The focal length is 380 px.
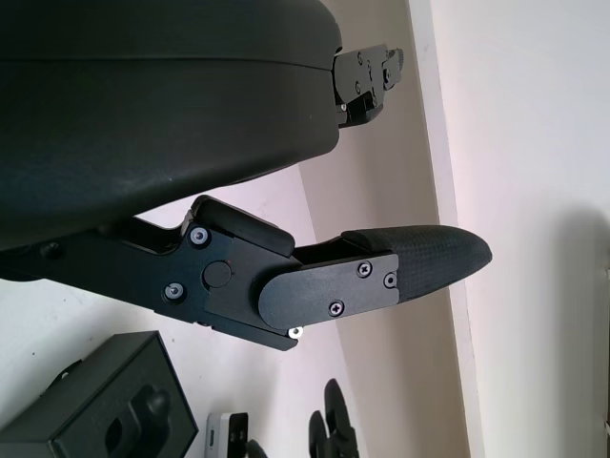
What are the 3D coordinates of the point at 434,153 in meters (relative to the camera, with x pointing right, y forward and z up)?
(0.175, 0.502, 0.097)

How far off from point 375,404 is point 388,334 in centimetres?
14.7

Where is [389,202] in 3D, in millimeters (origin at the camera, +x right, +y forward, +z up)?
(123, 542, 33)

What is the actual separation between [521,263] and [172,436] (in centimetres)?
58.9

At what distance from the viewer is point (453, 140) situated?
1.792 feet

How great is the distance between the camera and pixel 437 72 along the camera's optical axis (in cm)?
47.8

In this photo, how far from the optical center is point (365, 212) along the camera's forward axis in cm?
55.0

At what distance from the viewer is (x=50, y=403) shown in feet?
0.588

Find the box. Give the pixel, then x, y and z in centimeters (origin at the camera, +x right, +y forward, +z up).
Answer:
(106, 420), at (-9.6, 18.0, -9.4)

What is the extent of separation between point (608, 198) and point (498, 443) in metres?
0.521

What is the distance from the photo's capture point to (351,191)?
21.33 inches

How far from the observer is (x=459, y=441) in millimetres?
663

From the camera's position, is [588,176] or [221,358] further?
[588,176]

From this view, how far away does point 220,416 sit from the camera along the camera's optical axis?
0.316 meters

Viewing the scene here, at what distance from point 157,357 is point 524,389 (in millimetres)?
736

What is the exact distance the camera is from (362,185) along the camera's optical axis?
1.762ft

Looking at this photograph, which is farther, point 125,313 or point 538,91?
point 538,91
